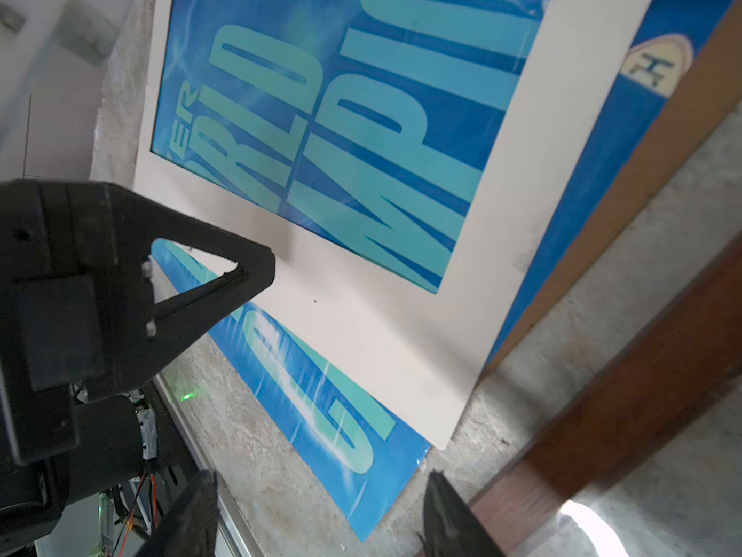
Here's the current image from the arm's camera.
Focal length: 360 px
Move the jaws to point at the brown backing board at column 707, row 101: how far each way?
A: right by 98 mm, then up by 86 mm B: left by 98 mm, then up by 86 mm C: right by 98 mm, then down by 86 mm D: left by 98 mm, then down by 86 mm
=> A
